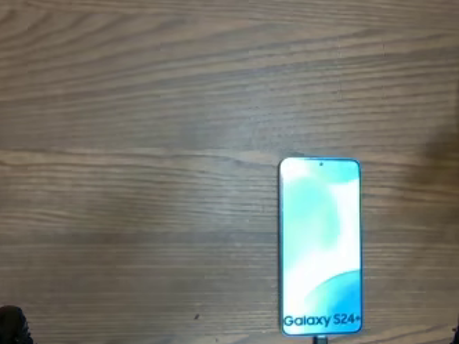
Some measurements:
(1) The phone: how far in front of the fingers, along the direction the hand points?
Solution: 27.3 centimeters
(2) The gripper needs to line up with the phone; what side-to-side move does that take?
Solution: 6.4 centimeters to the right
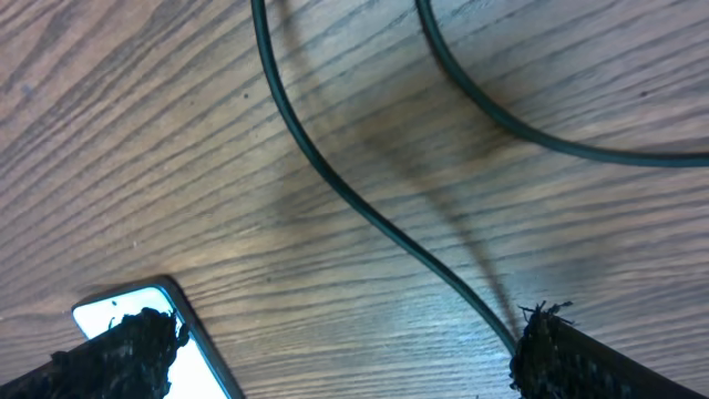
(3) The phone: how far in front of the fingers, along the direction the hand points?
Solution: 6.7 centimeters
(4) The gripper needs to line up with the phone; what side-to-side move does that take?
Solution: 8.4 centimeters to the left
